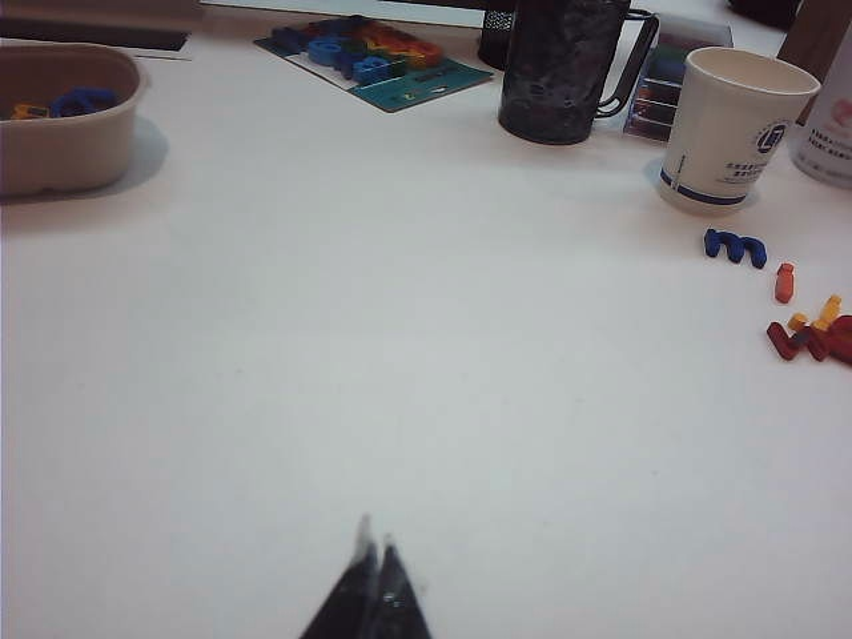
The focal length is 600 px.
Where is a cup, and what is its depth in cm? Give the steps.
Pixel: (740, 100)
Edges: (721, 214), (756, 55)
Size in the image = √((756 - 721)² + (214 - 55)²) = 163 px
True size ≈ 9.9 cm
Distance from the camera = focal length × true size / size in the image = 600 × 9.9 / 163 = 36.4 cm
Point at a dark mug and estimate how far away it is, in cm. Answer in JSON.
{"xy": [563, 43], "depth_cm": 40.5}
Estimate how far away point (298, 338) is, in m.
0.271
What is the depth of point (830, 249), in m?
0.376
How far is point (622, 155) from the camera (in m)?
0.449
